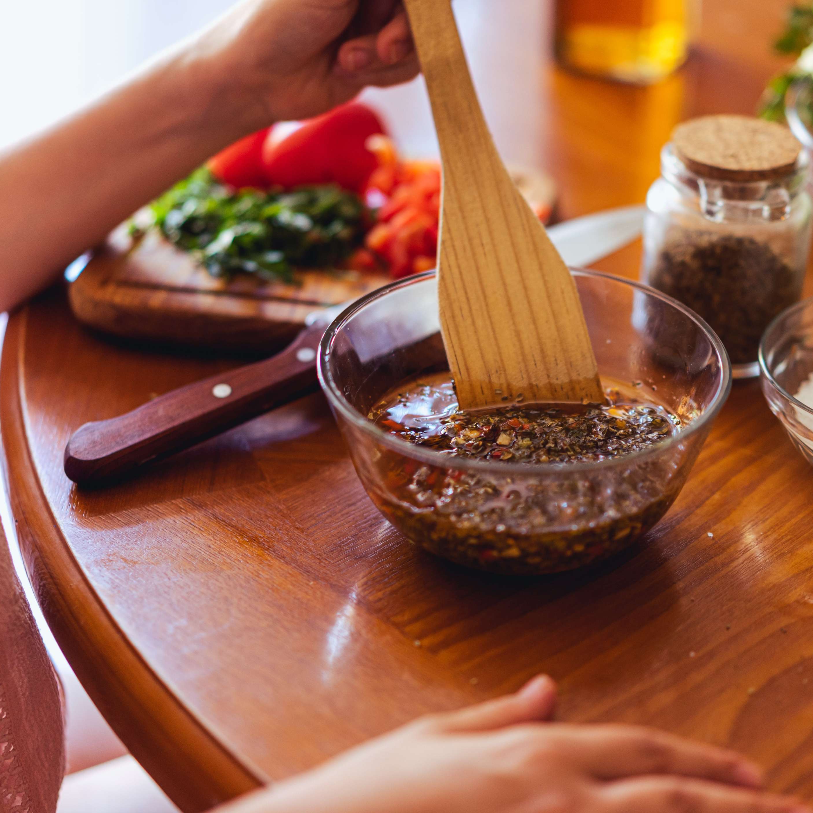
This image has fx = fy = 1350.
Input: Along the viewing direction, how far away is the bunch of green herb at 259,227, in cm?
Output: Approx. 63.7 cm.
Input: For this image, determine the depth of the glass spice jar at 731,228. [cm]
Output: Approx. 53.0 cm.
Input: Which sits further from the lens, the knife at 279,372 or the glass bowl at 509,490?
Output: The knife.
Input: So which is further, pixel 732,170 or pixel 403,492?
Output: Pixel 732,170.
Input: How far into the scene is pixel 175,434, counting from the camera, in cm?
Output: Approx. 49.1 cm.
